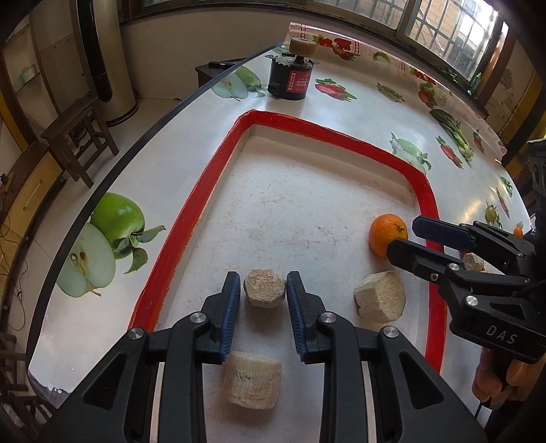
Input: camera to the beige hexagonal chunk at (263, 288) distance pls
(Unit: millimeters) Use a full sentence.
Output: Relative to the camera, the beige hexagonal chunk at (263, 288) sits at a depth of 115 mm.
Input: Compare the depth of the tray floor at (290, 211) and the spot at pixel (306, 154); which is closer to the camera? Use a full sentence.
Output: The tray floor at (290, 211) and the spot at pixel (306, 154) differ in depth, and the closer of them is the tray floor at (290, 211).
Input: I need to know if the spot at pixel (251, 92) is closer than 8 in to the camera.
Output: No
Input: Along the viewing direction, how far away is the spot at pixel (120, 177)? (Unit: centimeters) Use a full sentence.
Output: The spot at pixel (120, 177) is at a depth of 14.1 cm.
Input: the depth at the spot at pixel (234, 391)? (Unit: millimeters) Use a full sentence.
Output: The estimated depth of the spot at pixel (234, 391) from the camera is 81 mm.
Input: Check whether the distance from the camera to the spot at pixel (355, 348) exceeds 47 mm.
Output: Yes
